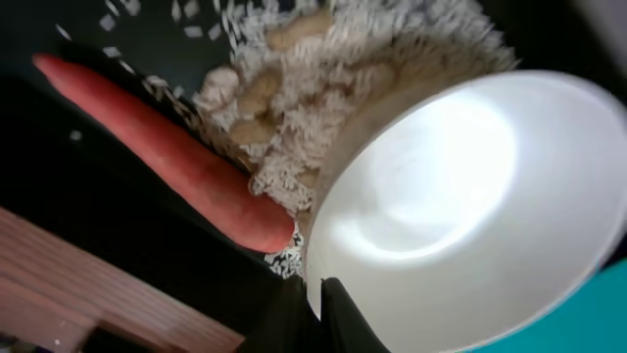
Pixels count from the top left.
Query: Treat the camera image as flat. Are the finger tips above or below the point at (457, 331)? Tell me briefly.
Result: The finger tips appear above the point at (457, 331) in the camera image.
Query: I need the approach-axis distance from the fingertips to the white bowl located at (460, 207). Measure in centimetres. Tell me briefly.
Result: About 6.2 centimetres.
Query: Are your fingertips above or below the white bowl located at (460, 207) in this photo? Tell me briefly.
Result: In the photo, the fingertips are below the white bowl located at (460, 207).
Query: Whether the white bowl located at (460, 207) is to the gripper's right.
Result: Yes.
